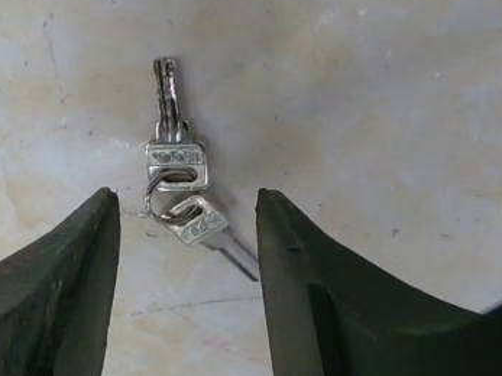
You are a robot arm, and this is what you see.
forward gap from the jaw tips along the tool axis to the small silver key seen at (207,229):
0.8 centimetres
end effector lateral offset to the small silver key seen at (207,229):
right 0.4 centimetres
